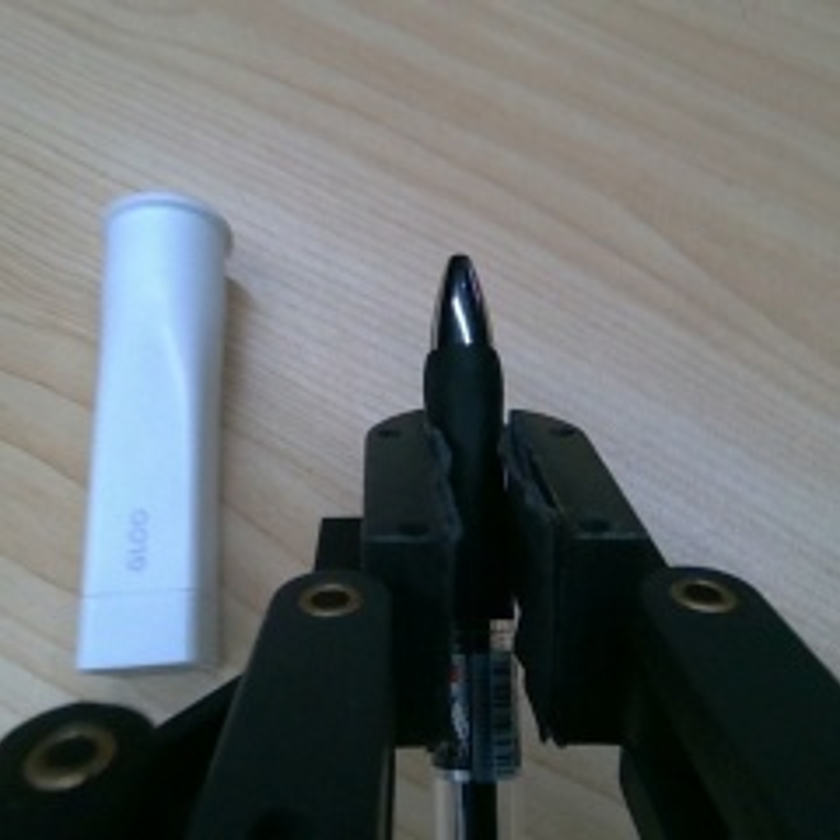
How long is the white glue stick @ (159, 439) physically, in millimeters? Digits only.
89
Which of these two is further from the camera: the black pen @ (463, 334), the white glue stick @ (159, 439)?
white glue stick
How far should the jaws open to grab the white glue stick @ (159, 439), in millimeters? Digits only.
22
